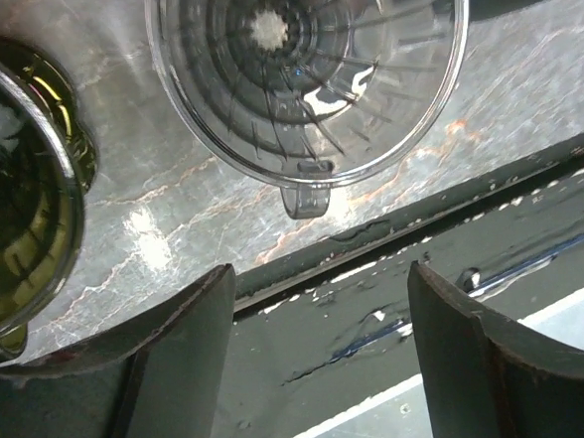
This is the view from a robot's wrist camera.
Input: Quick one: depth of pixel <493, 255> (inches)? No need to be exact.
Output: Maybe 12 in.
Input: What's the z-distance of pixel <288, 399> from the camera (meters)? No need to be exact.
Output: I'd estimate 0.30 m.
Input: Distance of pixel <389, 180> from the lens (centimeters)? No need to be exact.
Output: Depth: 26 cm.
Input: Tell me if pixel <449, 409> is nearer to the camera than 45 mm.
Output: No
